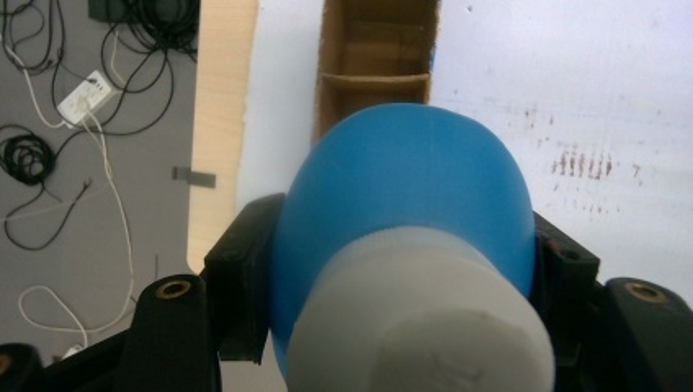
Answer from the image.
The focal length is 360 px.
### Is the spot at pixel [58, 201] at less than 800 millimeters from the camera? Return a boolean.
false

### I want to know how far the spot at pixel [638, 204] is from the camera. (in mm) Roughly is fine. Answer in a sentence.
Seen from the camera, the spot at pixel [638, 204] lies at a depth of 450 millimeters.

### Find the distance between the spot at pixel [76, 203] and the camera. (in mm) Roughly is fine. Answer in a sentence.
From the lens, the spot at pixel [76, 203] is about 1209 millimeters away.

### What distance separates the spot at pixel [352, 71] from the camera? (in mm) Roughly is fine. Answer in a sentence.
The estimated depth of the spot at pixel [352, 71] from the camera is 459 millimeters.

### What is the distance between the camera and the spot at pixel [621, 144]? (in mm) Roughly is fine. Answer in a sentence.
Looking through the camera, the spot at pixel [621, 144] is about 442 millimeters away.

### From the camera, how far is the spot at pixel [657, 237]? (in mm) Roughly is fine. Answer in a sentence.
The distance from the camera to the spot at pixel [657, 237] comes out to 453 millimeters.

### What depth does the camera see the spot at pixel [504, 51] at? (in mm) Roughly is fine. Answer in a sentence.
The z-distance from the camera to the spot at pixel [504, 51] is 441 millimeters.

